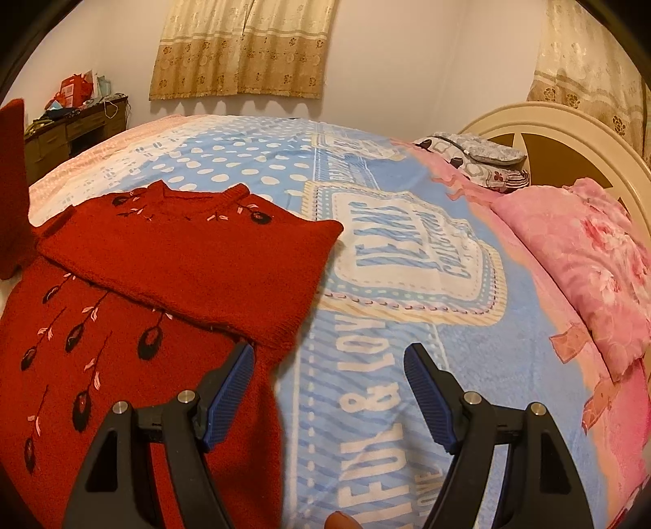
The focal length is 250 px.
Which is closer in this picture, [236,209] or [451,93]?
[236,209]

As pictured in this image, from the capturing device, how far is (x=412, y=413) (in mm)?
153

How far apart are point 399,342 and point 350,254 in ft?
0.40

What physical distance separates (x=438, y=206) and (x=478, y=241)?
0.12m

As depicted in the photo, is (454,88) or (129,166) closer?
(129,166)

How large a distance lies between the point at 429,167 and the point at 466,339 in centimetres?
71.7

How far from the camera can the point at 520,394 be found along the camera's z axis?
0.542 feet

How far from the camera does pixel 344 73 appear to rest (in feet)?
4.88

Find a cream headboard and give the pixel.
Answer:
[570,134]

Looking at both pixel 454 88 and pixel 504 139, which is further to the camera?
pixel 454 88

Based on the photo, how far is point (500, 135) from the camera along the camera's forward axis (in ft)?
3.04

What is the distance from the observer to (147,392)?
119mm

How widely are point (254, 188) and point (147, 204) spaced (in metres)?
0.17

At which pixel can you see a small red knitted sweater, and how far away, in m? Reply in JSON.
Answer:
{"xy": [122, 318], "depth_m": 0.151}

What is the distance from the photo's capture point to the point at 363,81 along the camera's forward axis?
152.7cm

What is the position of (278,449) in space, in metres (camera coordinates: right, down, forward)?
(-0.028, 0.096, 0.117)

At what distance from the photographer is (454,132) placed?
1.39 metres

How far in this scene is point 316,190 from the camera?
389mm

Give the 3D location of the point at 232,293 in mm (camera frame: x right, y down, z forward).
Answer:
(-73, 10, 184)
